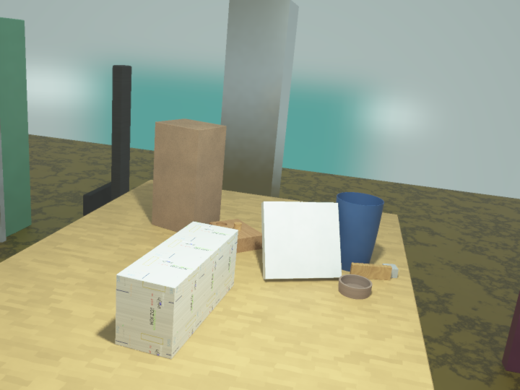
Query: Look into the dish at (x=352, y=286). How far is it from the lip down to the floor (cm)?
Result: 1.7
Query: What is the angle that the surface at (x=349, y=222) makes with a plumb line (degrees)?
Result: 3
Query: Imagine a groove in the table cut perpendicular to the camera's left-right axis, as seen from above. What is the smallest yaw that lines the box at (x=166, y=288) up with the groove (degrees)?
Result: 15
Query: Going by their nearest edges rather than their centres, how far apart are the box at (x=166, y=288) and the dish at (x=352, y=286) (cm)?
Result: 19.4
